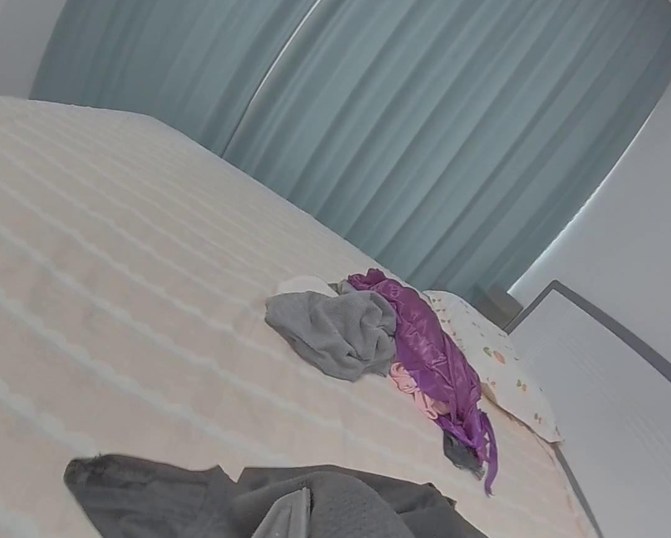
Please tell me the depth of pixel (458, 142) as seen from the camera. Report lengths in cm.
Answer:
153.5 cm
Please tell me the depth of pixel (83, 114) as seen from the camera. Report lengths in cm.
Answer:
83.4 cm
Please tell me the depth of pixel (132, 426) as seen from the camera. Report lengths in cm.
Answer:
21.5 cm
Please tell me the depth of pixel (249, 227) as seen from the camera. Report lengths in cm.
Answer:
79.0 cm
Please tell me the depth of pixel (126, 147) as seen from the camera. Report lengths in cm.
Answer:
77.3 cm
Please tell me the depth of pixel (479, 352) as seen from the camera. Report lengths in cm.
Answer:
86.3 cm
